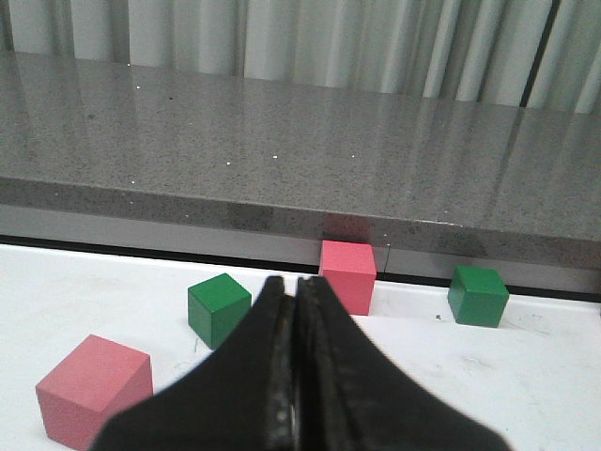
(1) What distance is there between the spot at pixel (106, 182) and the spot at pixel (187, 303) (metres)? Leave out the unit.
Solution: 0.179
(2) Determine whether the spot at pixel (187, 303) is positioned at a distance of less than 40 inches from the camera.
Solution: yes
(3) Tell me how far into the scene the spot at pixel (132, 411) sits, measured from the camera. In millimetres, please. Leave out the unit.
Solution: 60
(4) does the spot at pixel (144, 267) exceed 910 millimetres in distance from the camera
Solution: no
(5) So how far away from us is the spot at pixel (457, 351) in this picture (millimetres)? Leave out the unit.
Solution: 496
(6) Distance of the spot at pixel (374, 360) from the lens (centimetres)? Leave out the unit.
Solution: 7.9
